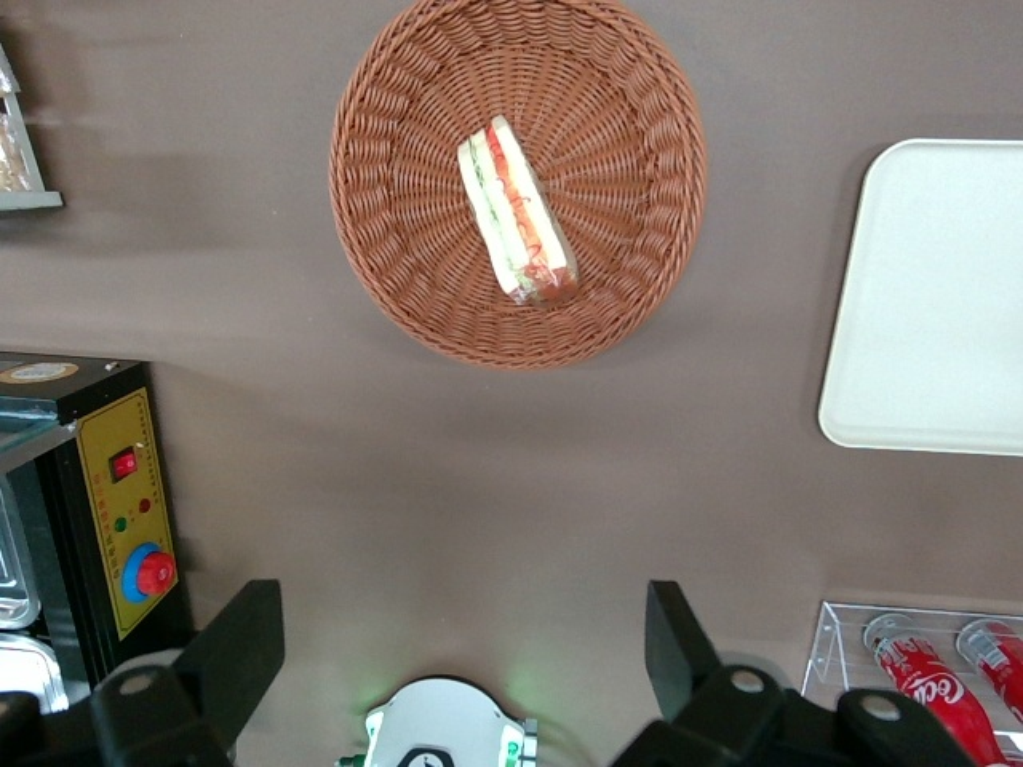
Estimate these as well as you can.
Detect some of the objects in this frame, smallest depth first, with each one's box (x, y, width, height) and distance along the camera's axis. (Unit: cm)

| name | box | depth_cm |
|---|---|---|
| wrapped sandwich | [459, 117, 120, 188] | 43.3 |
| brown wicker basket | [329, 0, 378, 369] | 49.8 |
| white rectangular tray | [818, 139, 205, 316] | 54.3 |
| red Coca-Cola bottle | [863, 614, 144, 153] | 56.9 |
| clear plastic bin | [802, 601, 221, 155] | 65.9 |

